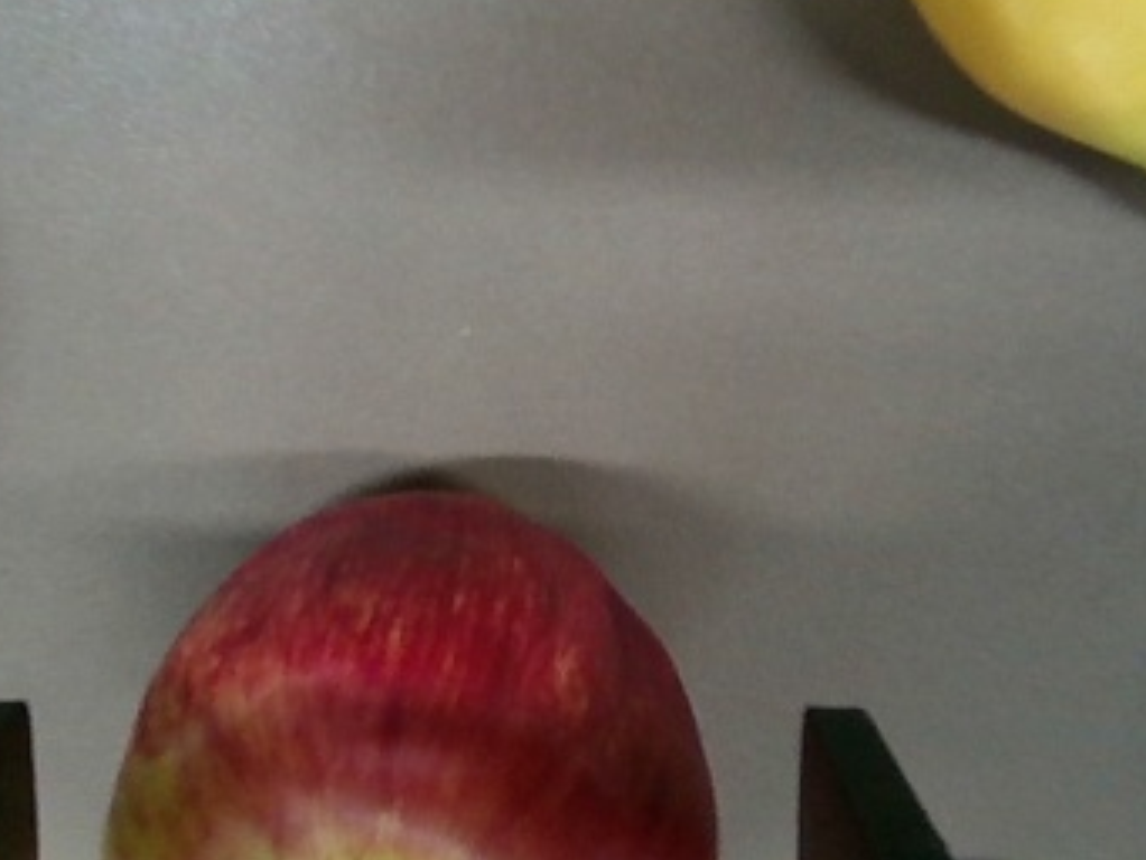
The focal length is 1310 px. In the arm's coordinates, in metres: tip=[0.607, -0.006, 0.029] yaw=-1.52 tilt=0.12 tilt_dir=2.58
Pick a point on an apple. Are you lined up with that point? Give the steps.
Apple: pixel (411, 794)
Going straight down, the gripper lands at: (416, 778)
Offset right in the image ≈ 0.004 m
Offset up in the image ≈ 0.016 m
Image right, in the arm's axes = (cos(yaw), sin(yaw)) = (cos(-1.52), sin(-1.52)) = (0.051, -0.999)
Image up, in the arm's axes = (-sin(yaw), cos(yaw)) = (0.999, 0.051)
Move = offset right · image right + offset up · image up = 0.004 · (0.051, -0.999) + 0.016 · (0.999, 0.051) = (0.016, -0.003) m
Goal = tip + move = (0.607, -0.006) + (0.016, -0.003) = (0.623, -0.009) m
Length of the move = √(0.016² + (-0.003)²) = 0.016 m
Lined up (within 0.02 m)? 0.016 < 0.02, so yes
